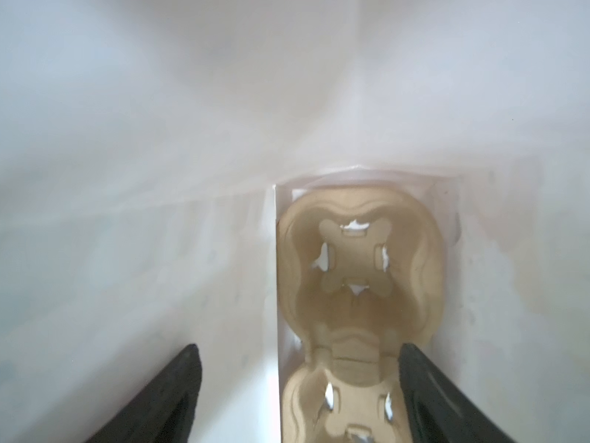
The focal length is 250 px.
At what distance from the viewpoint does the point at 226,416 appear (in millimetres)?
137

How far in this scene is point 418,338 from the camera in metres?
0.13

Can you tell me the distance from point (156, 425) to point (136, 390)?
24 millimetres

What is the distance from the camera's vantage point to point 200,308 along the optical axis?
4.79 inches

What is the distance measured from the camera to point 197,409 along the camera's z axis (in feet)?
0.37

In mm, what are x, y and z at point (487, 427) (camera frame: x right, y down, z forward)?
(45, 45, 59)

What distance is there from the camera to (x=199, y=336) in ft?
0.40

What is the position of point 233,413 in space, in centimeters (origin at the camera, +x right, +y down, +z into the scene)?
(-3.4, 10.1, 14.3)

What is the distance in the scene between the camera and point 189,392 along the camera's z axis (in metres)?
0.09

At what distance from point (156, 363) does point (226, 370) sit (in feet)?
0.17

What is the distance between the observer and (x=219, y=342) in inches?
5.27

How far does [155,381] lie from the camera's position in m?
0.08

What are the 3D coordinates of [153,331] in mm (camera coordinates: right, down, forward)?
(-53, 38, 96)

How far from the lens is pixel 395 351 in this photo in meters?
0.13
